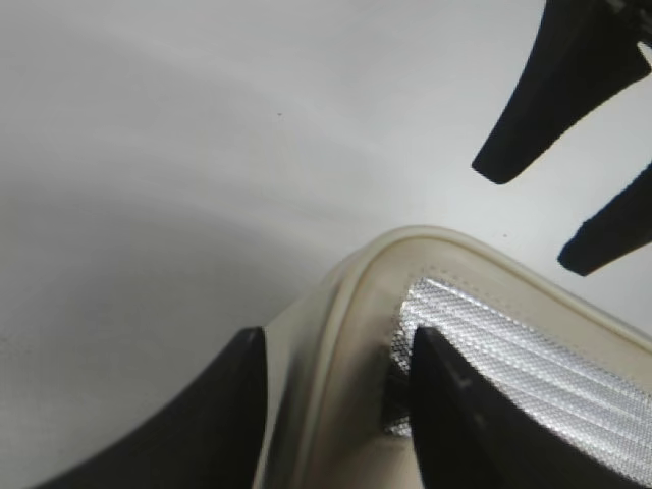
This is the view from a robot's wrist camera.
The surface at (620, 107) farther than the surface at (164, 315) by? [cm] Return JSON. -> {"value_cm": 14.9}
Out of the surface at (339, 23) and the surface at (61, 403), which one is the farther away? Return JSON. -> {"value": "surface at (339, 23)"}
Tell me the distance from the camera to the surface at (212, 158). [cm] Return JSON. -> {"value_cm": 27.8}
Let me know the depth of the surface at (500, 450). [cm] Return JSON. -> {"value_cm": 7.1}
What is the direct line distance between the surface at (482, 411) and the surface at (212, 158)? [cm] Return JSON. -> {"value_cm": 22.5}
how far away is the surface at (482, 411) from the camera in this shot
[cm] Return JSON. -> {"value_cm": 8.2}
